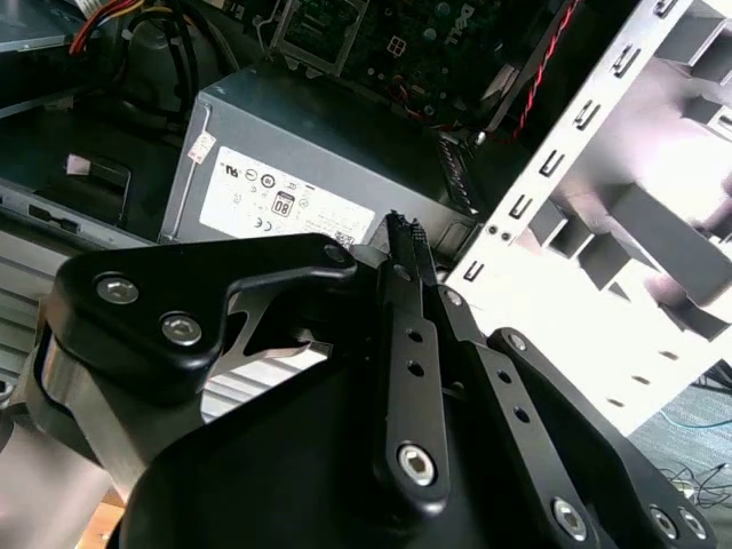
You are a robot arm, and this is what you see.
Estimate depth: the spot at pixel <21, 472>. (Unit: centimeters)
Depth: 38 cm.
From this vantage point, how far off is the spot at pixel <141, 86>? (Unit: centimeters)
Depth: 34 cm.
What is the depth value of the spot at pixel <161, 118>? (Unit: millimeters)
Looks like 348 mm.
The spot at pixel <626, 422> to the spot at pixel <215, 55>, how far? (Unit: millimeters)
Roughly 559 mm in a straight line.
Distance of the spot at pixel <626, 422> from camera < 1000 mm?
yep
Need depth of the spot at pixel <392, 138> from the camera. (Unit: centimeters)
It's 27 cm away.
